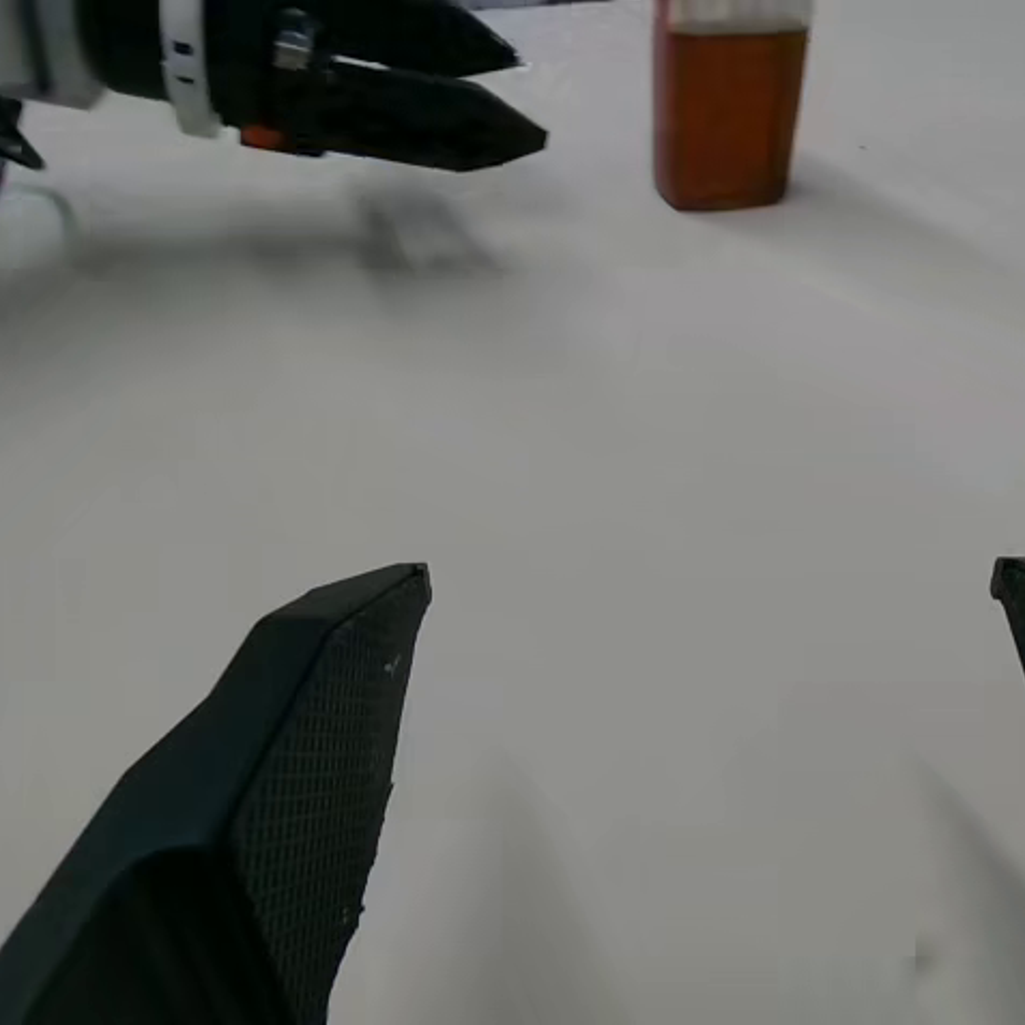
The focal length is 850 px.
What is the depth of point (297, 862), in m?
0.065
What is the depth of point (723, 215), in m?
0.364
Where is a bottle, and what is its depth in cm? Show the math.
Pixel: (729, 102)
Edges: (654, 103), (800, 103)
Apparent size = 800 - 654 = 146 px
True size: about 6.2 cm
Depth = focal length * true size / apparent size = 850 * 6.2 / 146 = 36.1 cm
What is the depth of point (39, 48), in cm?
25.9
